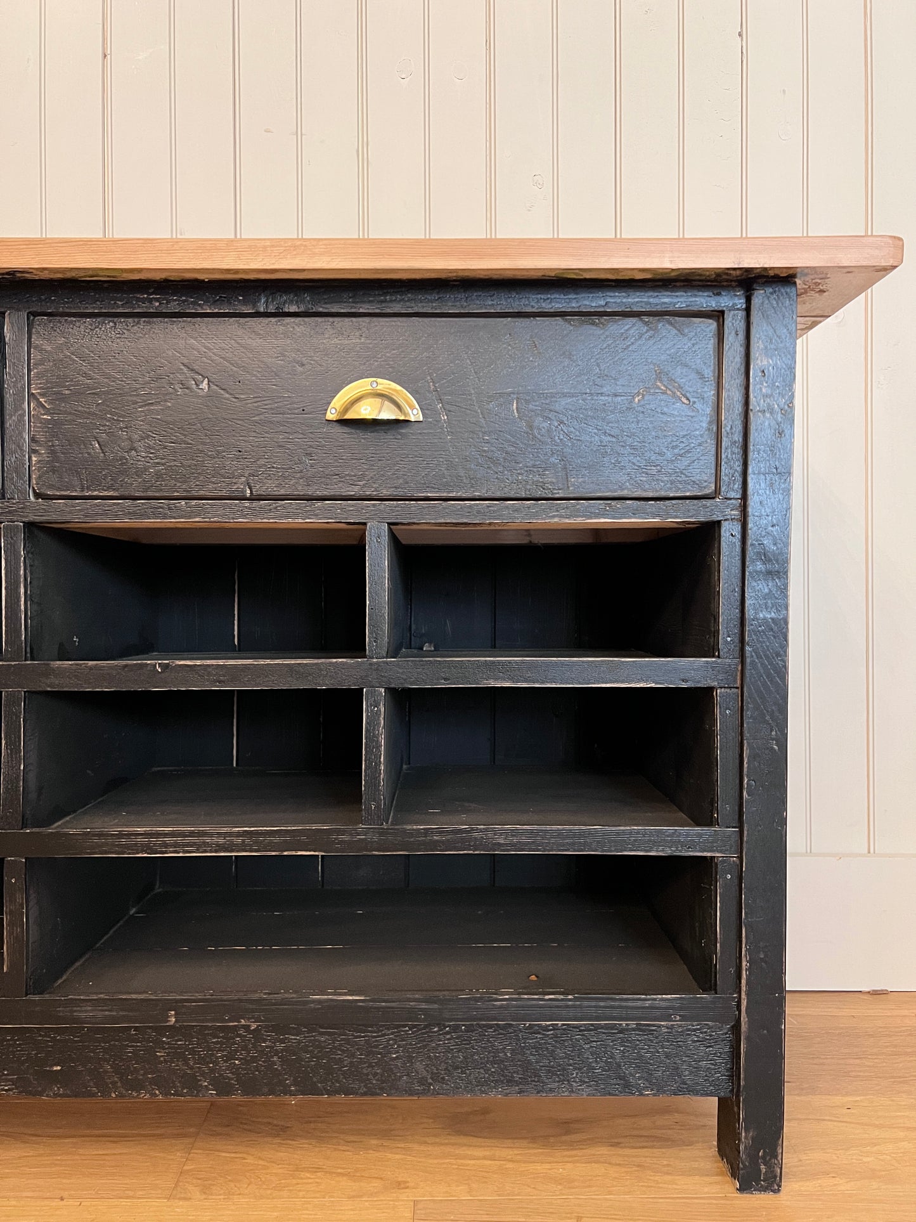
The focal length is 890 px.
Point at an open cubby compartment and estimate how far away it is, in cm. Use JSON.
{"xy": [378, 929], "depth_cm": 95.3}
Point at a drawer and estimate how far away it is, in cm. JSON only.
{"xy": [451, 373], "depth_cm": 78.8}
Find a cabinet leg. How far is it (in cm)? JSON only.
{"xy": [751, 1144], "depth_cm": 78.7}
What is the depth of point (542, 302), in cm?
78.4
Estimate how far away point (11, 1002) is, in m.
0.774
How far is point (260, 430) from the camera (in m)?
0.783
